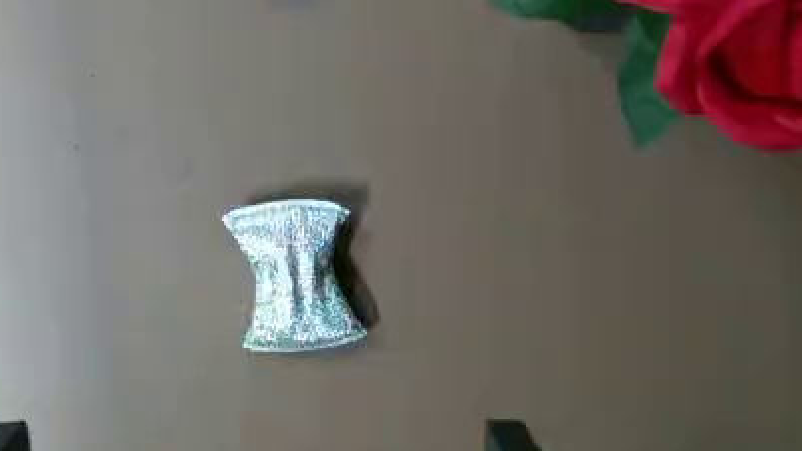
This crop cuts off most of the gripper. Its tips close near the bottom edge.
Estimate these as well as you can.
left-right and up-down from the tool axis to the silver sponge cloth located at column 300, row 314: 0.3cm right; 11.0cm down
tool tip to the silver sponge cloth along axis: 41.4cm
